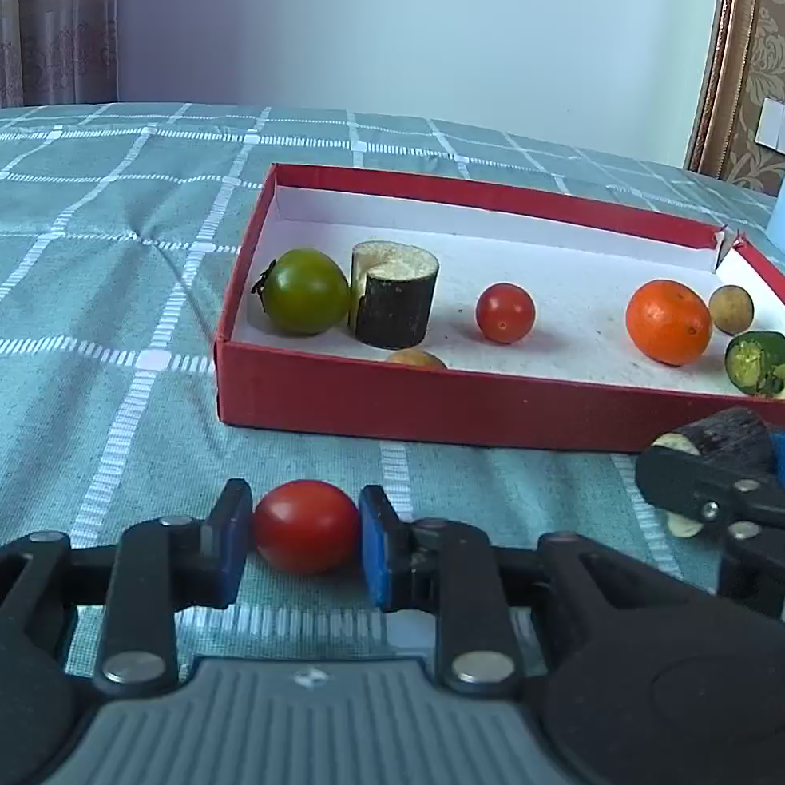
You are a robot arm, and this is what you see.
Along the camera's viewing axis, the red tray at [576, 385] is 0.18 metres out.
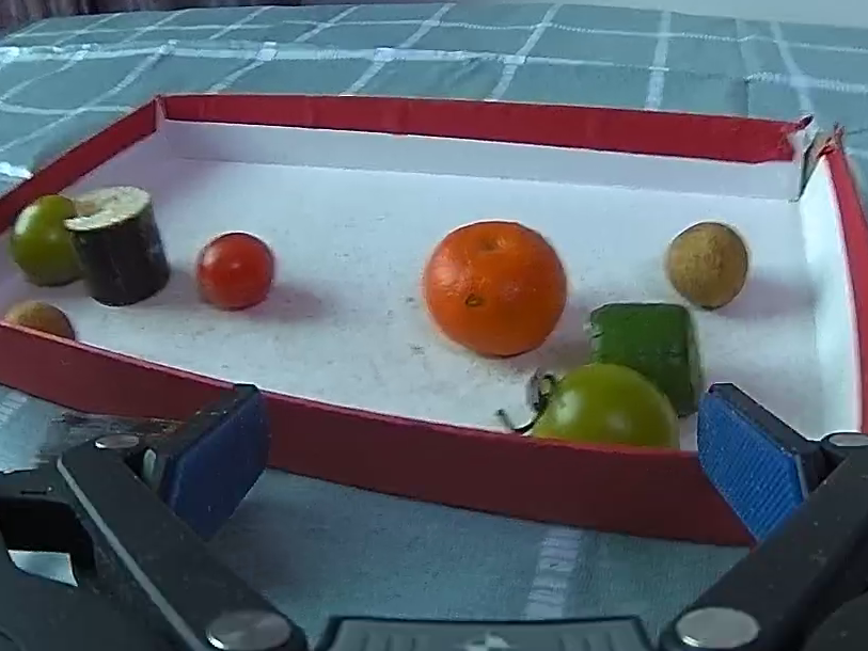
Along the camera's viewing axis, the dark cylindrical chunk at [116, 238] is 0.27 metres out.
